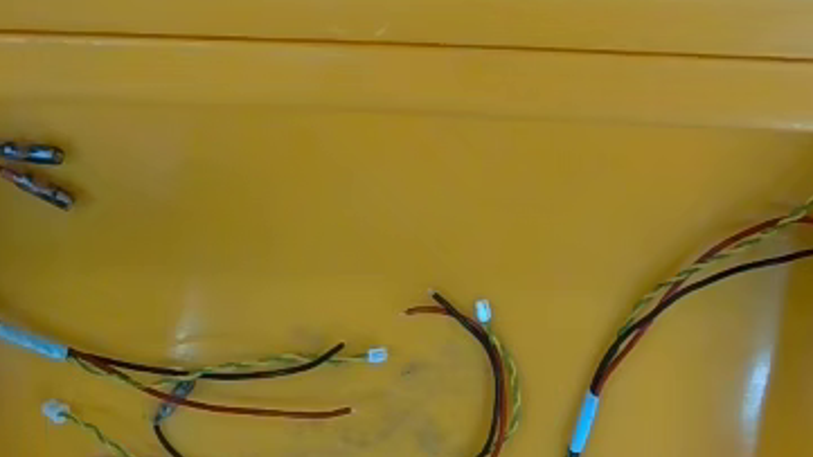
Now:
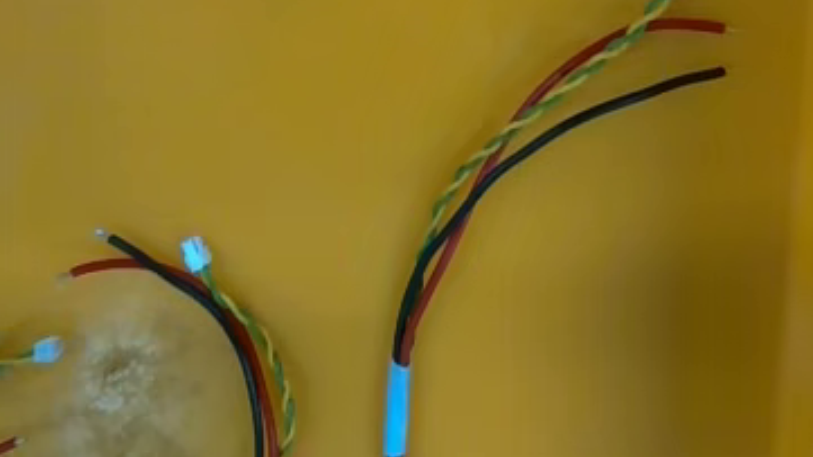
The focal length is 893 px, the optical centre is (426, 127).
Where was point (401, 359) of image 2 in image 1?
[595, 391]
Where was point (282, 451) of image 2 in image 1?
[506, 438]
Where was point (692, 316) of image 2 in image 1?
[783, 392]
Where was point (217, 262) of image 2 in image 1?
[493, 317]
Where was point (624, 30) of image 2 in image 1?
[775, 222]
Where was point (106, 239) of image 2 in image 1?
[432, 295]
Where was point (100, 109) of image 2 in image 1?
[449, 221]
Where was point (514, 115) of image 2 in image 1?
[697, 259]
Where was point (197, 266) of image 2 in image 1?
[483, 318]
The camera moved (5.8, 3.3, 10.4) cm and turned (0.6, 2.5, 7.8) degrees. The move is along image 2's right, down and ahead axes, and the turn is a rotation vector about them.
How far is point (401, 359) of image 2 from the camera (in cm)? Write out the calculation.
Match in image 1: (595, 391)
Lens distortion: small
With the camera's turn undone = (595, 391) rotated by (-0.6, -2.5, -7.8) degrees = (590, 376)
Shift in x = 590 − 401 = 189 px
Pixels from centre = 590 − 426 = 164 px
Depth = (focal length × move right − pixels from centre × move ahead) ÷ shift = (893 × 5.8 − 164 × 10.4) ÷ 189 = (5179.4 − 1705.6) ÷ 189 = 3473.8 ÷ 189 = 18.4 cm
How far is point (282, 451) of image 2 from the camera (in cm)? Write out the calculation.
Match in image 1: (506, 438)
Lens distortion: small
With the camera's turn undone = (506, 438) rotated by (-0.6, -2.5, -7.8) degrees = (509, 436)
Shift in x = 509 − 282 = 227 px
Pixels from centre = 509 − 426 = 83 px
Depth = (focal length × move right − pixels from centre × move ahead) ÷ shift = (893 × 5.8 − 83 × 10.4) ÷ 227 = (5179.4 − 863.2) ÷ 227 = 4316.2 ÷ 227 = 19.0 cm
